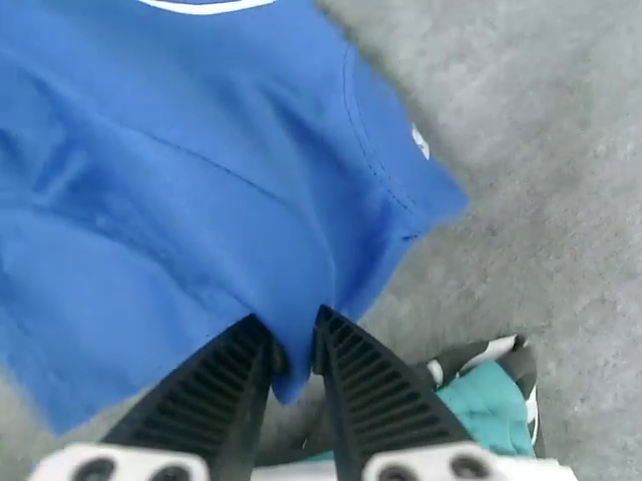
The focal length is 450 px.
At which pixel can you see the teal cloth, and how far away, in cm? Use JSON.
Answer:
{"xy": [492, 406], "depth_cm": 23.1}

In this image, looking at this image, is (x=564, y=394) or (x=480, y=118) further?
(x=564, y=394)

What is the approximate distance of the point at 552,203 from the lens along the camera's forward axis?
0.244 meters

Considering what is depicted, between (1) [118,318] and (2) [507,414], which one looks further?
(2) [507,414]

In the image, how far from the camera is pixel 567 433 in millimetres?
294

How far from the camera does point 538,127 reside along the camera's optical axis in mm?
230

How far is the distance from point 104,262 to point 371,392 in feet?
0.485

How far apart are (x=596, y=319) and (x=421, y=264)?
0.396 ft

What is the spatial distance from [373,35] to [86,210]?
14.6 centimetres

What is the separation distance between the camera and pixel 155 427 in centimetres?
8.2

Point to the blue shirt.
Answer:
(182, 200)

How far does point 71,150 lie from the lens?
0.183m

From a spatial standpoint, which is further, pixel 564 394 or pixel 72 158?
pixel 564 394

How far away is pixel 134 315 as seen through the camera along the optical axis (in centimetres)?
20.0

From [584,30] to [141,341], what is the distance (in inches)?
10.08

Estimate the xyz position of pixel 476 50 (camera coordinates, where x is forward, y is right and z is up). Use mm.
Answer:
(214, 69, 90)

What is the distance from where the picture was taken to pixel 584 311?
26.9 centimetres

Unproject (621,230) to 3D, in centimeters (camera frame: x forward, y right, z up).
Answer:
(25.8, 16.5, 0.6)

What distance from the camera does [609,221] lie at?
0.254m
